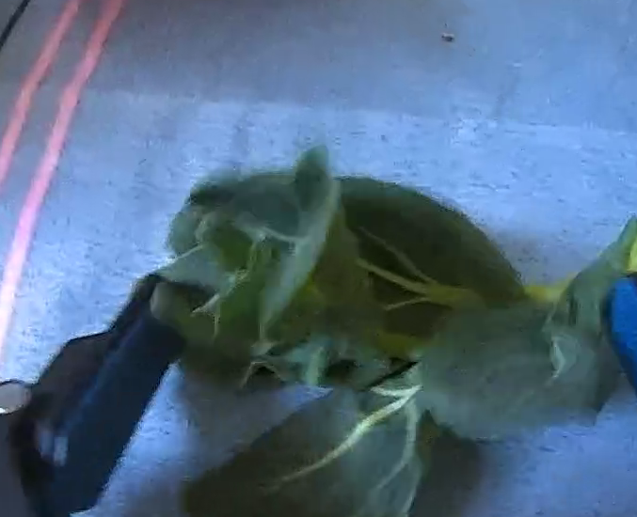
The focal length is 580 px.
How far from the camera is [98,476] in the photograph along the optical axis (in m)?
0.081

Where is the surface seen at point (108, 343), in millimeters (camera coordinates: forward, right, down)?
(92, -35, 15)

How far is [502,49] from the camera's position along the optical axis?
0.502 feet

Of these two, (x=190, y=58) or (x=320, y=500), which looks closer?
(x=320, y=500)

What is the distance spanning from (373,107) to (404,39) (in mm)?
26

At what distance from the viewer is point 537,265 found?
5.06 inches

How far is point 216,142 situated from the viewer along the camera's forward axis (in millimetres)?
140

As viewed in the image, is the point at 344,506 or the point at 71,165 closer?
the point at 344,506

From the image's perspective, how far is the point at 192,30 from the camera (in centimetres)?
15.4

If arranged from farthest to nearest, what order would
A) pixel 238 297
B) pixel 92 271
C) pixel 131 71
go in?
1. pixel 131 71
2. pixel 92 271
3. pixel 238 297

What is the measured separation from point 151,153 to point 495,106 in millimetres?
91

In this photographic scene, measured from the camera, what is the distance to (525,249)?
13.0 centimetres

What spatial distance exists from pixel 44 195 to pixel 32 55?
0.049 m

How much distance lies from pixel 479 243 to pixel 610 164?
2.24 inches

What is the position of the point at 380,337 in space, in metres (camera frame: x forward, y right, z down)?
(0.111, 0.012, 0.015)

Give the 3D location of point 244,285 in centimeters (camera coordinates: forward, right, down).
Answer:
(9.9, -1.3, 0.5)

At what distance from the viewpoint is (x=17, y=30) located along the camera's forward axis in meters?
0.153

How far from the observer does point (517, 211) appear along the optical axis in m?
0.134

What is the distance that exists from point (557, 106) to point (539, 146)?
15 millimetres

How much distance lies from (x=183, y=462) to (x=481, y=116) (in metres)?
0.111

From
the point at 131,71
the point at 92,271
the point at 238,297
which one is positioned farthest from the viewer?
the point at 131,71

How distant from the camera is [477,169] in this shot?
0.138 meters
